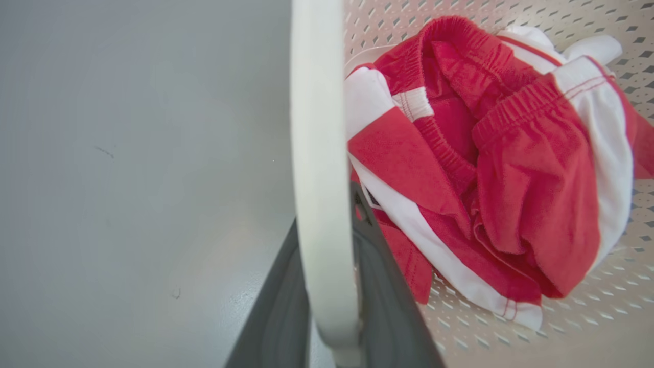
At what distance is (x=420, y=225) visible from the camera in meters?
0.137

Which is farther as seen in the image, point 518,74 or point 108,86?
point 108,86

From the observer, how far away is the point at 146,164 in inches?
7.69

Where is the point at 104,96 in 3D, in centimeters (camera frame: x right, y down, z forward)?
(-17.5, -6.2, 19.0)

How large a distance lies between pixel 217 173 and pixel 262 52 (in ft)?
0.347

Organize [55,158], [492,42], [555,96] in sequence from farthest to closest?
[55,158] → [492,42] → [555,96]

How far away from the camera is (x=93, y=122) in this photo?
7.45 inches

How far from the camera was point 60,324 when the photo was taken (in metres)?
0.188

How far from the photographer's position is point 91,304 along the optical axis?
0.191 metres

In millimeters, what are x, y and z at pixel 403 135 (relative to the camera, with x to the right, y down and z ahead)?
(41, -22, 132)

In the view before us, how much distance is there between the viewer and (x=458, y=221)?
0.135 m

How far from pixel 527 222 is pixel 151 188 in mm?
251

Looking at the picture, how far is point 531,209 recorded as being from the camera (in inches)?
4.67

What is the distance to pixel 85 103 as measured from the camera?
188 mm

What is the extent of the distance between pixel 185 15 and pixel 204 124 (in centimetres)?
8.9

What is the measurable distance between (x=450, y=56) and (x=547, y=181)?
0.275ft

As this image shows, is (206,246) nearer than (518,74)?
No
